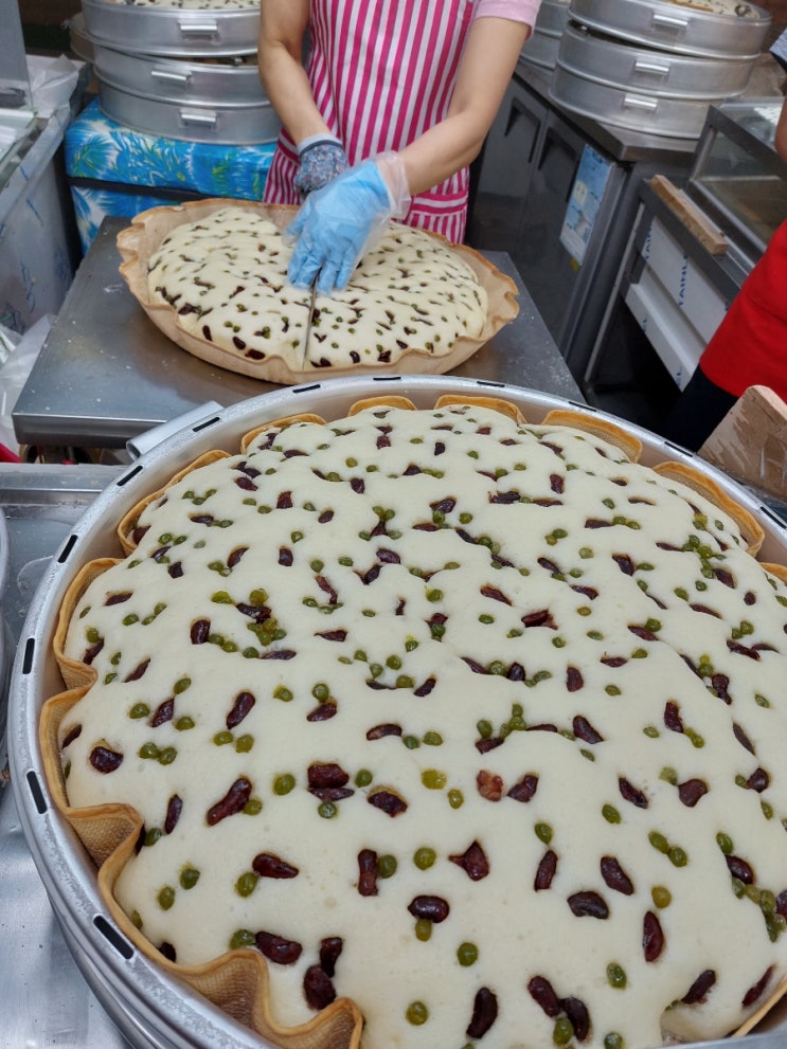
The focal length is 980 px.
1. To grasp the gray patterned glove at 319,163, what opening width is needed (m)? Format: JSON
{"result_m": 0.10}
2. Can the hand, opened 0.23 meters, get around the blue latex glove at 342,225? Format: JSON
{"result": true}
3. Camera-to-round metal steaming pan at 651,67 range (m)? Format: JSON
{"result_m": 1.94}
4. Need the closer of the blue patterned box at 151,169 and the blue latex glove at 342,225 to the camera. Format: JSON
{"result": "blue latex glove"}
